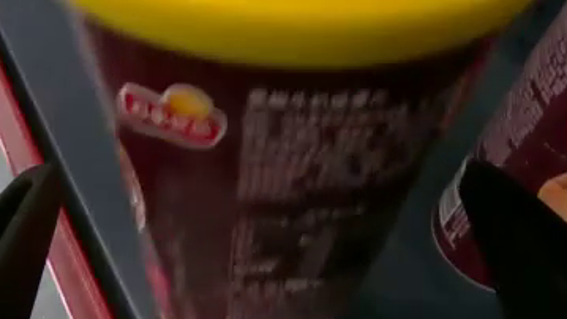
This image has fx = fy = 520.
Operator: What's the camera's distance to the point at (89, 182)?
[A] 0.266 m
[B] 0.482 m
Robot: A
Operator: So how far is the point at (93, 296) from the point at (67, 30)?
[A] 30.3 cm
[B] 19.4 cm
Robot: B
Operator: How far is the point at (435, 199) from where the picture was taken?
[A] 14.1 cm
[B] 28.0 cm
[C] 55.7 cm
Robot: B
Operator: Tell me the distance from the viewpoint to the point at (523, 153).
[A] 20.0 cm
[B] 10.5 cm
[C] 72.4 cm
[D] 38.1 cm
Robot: A
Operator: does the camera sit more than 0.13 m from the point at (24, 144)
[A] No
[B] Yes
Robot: B
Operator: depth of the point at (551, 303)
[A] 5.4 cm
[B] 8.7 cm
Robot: B
